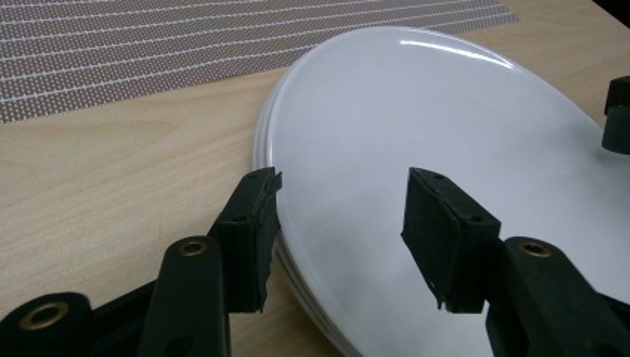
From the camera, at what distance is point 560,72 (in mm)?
277

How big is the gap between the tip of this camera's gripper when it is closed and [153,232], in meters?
0.076

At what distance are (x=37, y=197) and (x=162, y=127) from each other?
0.180 ft

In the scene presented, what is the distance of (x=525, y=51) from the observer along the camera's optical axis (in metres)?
0.280

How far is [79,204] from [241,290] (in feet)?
0.305

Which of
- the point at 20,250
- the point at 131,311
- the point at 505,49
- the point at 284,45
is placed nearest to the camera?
the point at 131,311

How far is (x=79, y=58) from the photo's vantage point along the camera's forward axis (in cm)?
15.9

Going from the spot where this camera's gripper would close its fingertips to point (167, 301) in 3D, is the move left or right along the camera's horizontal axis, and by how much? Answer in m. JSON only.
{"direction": "left", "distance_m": 0.035}

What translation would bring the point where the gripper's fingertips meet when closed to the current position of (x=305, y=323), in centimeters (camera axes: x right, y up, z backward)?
(-1.3, -4.8, -1.0)

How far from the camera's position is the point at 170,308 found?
0.054 meters

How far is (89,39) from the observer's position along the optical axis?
0.167m

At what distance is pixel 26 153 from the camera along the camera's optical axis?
5.12 inches

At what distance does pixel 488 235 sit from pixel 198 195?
4.43 inches

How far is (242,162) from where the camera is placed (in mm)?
153

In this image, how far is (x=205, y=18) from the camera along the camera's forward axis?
0.197 metres

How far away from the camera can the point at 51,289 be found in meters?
0.110

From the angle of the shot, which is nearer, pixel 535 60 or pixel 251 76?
pixel 251 76

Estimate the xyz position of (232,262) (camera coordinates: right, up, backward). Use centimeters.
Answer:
(-1.9, -1.9, -7.3)

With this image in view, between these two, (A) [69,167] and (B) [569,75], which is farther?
(B) [569,75]

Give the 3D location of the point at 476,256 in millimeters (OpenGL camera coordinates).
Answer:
(36, -17, -71)

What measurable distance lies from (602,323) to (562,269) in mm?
12

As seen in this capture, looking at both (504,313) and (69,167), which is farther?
(69,167)

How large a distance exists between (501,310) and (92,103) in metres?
0.176

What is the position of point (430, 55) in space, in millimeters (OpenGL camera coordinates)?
(67, 72, -189)

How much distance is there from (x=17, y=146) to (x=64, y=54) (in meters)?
0.056

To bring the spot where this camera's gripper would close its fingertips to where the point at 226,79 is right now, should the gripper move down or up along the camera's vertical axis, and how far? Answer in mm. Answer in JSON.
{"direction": "up", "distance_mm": 62}

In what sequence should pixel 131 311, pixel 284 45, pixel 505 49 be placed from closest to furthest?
pixel 131 311
pixel 284 45
pixel 505 49
